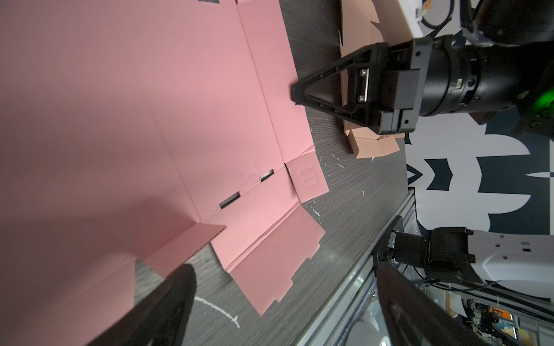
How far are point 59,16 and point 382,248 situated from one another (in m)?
0.496

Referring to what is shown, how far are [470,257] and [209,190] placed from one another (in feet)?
1.412

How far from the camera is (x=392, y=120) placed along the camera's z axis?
16.4 cm

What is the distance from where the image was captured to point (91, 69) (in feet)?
0.341

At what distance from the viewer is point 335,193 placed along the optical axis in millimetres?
289

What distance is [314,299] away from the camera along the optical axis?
9.69 inches

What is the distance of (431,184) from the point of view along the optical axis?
0.644 meters

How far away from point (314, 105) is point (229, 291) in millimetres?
177

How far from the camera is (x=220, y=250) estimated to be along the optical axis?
0.155 metres

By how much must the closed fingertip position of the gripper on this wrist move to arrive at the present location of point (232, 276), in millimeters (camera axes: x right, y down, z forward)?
(-43, 37, 68)

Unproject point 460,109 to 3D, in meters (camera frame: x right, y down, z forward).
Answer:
(0.166, -0.048, 0.182)

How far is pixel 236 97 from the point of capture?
169 mm

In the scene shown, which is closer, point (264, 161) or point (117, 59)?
point (117, 59)

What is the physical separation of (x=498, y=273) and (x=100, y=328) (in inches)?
19.23

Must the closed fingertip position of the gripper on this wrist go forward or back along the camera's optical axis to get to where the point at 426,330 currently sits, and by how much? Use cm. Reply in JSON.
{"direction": "back", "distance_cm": 3.2}

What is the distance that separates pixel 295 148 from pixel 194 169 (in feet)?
0.381

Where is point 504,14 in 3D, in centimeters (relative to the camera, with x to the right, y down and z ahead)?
(15.9, -10.2, 13.9)

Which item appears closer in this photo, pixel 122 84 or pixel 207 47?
pixel 122 84

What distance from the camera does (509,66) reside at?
0.161 metres

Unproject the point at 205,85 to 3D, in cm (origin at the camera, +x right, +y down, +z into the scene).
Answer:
(-6.1, -5.8, 15.0)

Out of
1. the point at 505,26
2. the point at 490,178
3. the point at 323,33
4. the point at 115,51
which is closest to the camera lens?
the point at 115,51

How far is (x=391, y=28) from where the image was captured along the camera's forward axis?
0.540ft

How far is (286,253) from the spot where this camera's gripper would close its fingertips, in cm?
11.5

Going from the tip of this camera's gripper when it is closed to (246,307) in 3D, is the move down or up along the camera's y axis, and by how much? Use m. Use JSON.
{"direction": "down", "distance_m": 0.067}

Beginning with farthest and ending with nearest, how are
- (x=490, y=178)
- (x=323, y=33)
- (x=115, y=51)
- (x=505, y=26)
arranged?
(x=490, y=178) → (x=323, y=33) → (x=505, y=26) → (x=115, y=51)

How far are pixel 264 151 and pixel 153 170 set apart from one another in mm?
94
